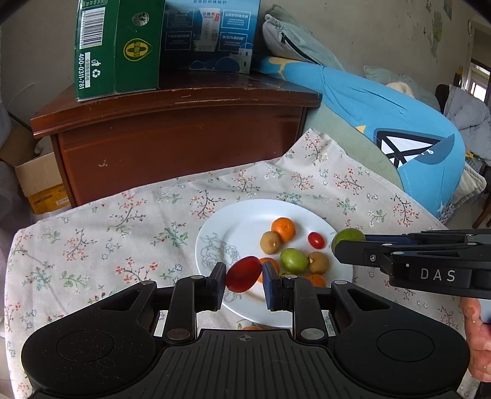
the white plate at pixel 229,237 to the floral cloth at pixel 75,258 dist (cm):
21.4
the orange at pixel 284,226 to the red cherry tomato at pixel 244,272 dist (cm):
16.3
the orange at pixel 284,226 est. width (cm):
3.3
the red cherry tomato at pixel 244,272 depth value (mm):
144
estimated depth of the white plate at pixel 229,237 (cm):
30.3
